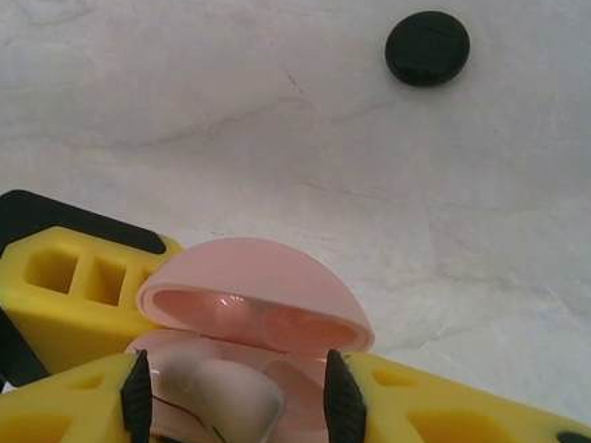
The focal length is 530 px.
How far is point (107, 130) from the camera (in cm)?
39.6
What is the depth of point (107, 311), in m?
0.114
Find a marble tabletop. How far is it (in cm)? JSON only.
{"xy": [209, 57], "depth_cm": 38.9}
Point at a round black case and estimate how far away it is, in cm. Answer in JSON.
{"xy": [427, 47], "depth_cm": 32.1}
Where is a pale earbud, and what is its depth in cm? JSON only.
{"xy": [215, 401], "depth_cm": 10.0}
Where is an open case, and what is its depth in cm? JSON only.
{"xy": [255, 301], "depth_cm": 10.2}
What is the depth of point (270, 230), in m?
0.332
